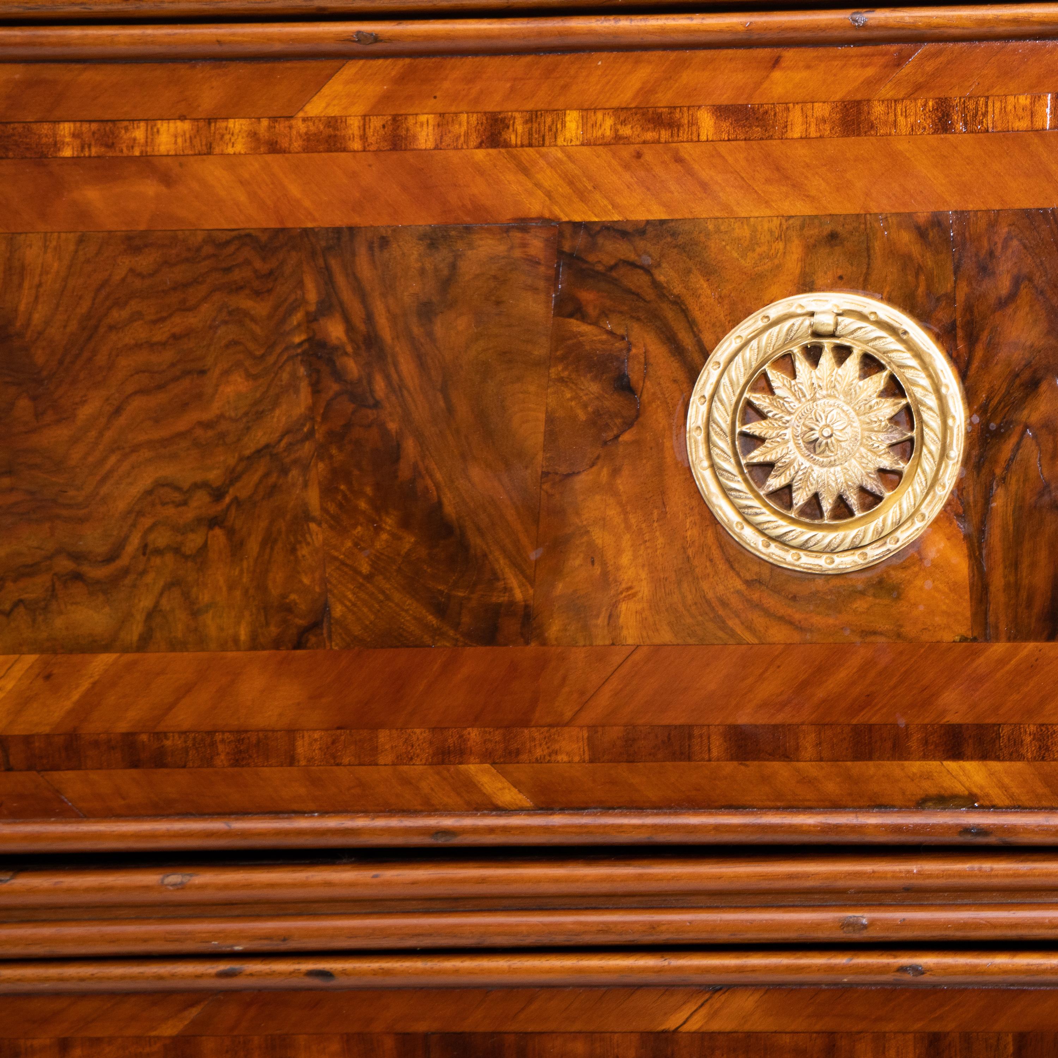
I want to know how far the surface at (994, 832) is from the camera. [centimetres]
30.5
Does the rosette medallion located at (826, 431) fall at a range of less than 20 cm from the camera?
Nope.
Find the real distance, not the image one, between the rosette medallion located at (826, 431) and the surface at (64, 160). [centimetres]
18.7
